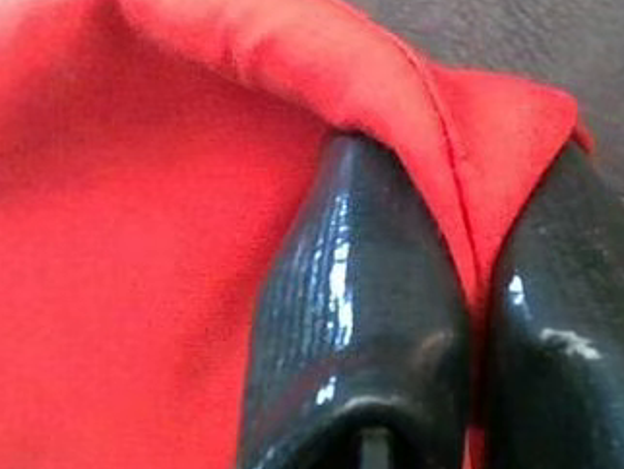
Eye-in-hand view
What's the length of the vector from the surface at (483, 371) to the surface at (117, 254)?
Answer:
It's about 7.6 centimetres.
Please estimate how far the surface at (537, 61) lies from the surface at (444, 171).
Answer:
Around 18.4 centimetres, point to point.
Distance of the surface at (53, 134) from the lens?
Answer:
I'd estimate 12.4 centimetres.
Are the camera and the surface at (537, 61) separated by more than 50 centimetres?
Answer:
No
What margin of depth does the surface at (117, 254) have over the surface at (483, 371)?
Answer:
6.2 centimetres.
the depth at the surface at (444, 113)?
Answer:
6.5 centimetres, roughly.
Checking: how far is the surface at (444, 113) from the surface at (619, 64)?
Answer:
17.8 centimetres or so.
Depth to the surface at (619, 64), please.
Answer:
Depth: 22.0 centimetres.
